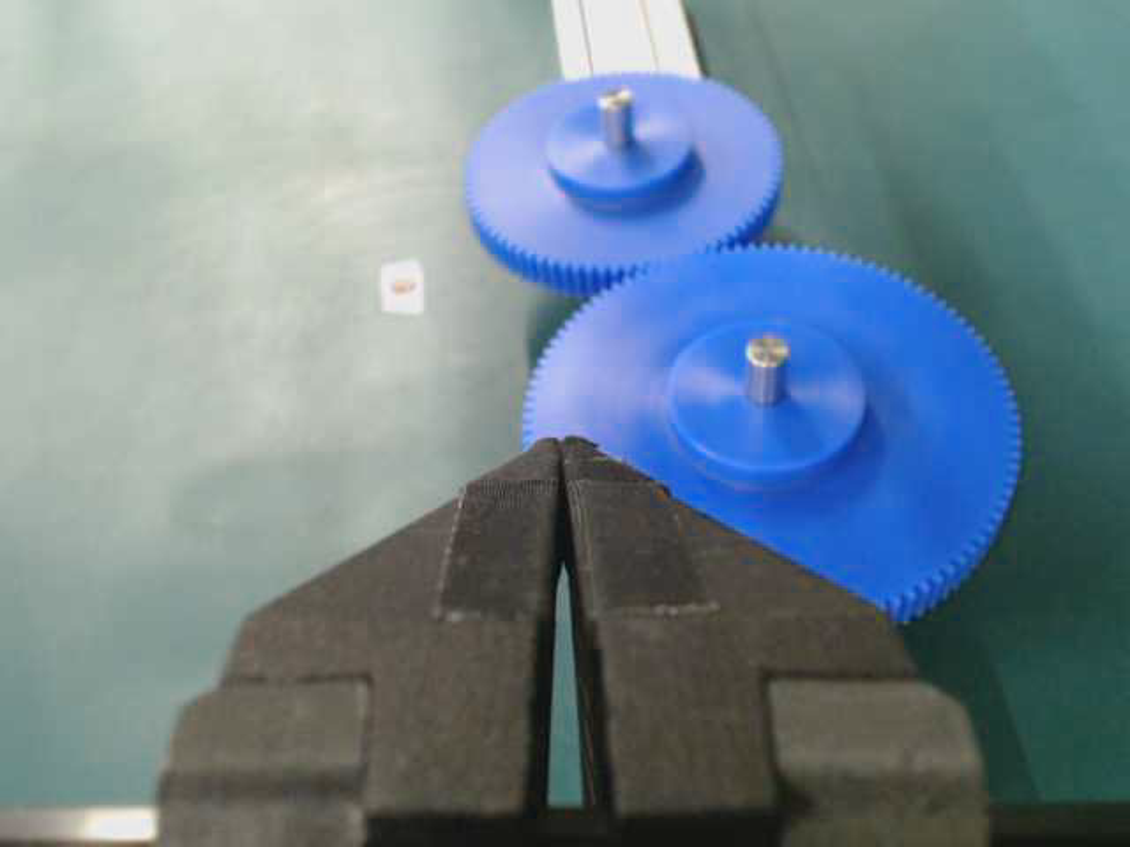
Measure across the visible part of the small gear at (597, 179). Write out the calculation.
Actual span: about 12.2 cm
Edges: (474, 221), (768, 122)
Span in the image = sqrt((768 - 474)^2 + (221 - 122)^2) = 310 px
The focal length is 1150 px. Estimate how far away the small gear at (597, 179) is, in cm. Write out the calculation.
Depth = focal length * actual span / span in the image = 1150 * 12.2 / 310 = 45.3 cm
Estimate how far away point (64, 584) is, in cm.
40.8
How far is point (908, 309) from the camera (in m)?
0.379
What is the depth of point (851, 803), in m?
0.077
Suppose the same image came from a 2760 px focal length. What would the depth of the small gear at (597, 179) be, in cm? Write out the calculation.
Depth = focal length * actual span / span in the image = 2760 * 12.2 / 310 = 108.6 cm
